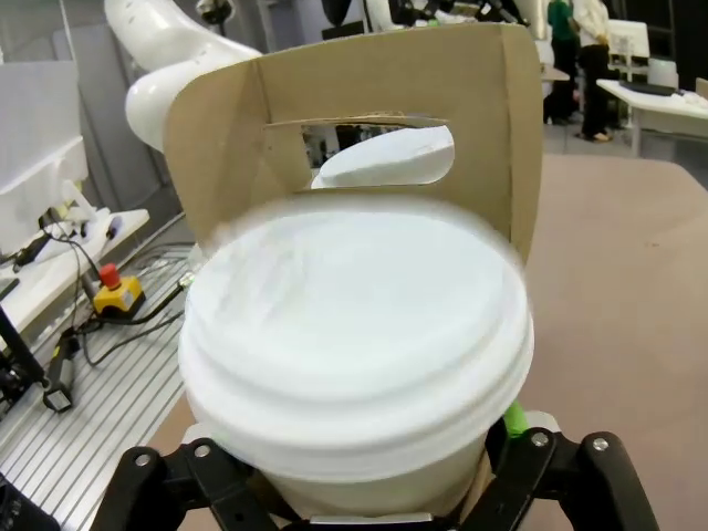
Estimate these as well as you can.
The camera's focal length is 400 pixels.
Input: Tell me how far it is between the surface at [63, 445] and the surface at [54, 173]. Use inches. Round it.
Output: 24 inches
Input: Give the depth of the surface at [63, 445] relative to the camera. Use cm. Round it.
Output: 46 centimetres
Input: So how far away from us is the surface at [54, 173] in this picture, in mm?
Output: 724 millimetres
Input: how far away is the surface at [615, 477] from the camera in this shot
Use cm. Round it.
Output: 7 centimetres
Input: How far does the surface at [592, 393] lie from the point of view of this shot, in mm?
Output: 238 millimetres
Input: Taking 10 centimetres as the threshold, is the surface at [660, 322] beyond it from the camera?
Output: yes
